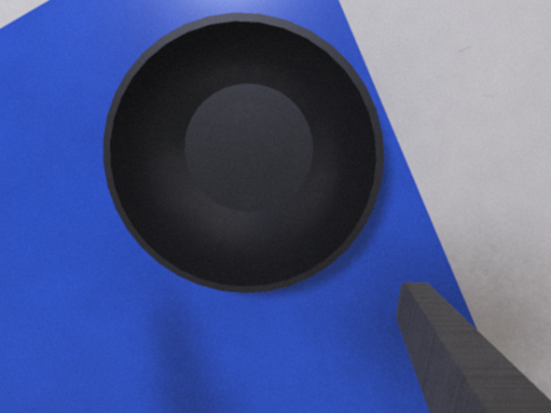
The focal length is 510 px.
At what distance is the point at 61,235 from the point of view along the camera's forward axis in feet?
0.831

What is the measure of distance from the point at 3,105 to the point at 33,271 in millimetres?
86

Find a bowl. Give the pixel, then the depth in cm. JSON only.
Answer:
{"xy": [243, 152], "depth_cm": 23.4}

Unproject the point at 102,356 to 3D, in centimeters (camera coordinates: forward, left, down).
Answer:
(27.0, 9.3, 8.1)

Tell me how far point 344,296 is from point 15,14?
0.673ft

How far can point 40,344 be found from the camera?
270mm

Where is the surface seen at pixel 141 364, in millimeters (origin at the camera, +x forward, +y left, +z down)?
(270, 72, 84)

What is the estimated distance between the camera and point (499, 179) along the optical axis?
23.6cm

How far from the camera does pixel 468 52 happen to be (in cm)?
22.3

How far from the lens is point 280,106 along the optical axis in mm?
228

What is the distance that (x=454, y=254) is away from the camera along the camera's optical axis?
24.6cm

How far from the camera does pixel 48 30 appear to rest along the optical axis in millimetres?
228

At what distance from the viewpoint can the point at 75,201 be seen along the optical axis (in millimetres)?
249

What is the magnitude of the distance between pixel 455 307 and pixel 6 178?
230 millimetres

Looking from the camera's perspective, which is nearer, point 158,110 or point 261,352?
point 158,110

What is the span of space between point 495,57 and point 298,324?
0.501 ft
